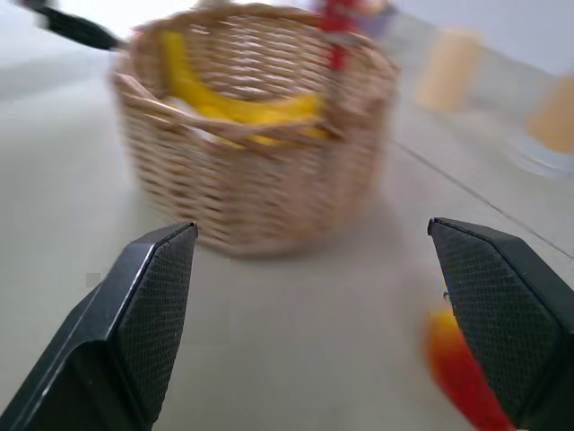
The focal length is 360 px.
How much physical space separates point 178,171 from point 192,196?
16mm

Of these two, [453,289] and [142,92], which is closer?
[453,289]

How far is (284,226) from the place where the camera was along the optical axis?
212 mm

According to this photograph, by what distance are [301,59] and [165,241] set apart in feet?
0.924

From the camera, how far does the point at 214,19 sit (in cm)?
29.2

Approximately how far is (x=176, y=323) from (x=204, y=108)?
0.253 m

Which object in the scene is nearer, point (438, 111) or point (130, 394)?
point (130, 394)

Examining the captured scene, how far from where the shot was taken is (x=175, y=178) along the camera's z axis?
0.661ft

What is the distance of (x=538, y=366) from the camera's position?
6.1 centimetres

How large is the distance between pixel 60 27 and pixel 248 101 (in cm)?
19.3

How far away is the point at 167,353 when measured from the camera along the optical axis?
75 mm

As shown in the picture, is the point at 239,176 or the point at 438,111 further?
the point at 438,111

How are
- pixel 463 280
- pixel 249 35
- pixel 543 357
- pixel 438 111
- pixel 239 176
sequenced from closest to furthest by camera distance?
pixel 543 357 < pixel 463 280 < pixel 239 176 < pixel 249 35 < pixel 438 111

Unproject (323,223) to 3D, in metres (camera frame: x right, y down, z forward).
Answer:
(0.026, 0.005, 0.225)

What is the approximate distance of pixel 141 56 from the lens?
251 millimetres

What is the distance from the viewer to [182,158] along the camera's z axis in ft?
0.613

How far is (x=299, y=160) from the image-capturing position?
0.592 ft

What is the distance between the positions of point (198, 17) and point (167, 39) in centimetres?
3.3

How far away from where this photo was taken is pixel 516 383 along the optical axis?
0.066 metres

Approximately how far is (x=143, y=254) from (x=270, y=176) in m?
0.116

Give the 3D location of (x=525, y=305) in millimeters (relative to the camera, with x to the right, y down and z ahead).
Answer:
(44, 16, 64)

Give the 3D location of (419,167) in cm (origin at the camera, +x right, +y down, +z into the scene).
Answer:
(13.3, -4.6, 34.4)

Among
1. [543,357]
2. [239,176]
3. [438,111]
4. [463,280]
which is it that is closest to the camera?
[543,357]
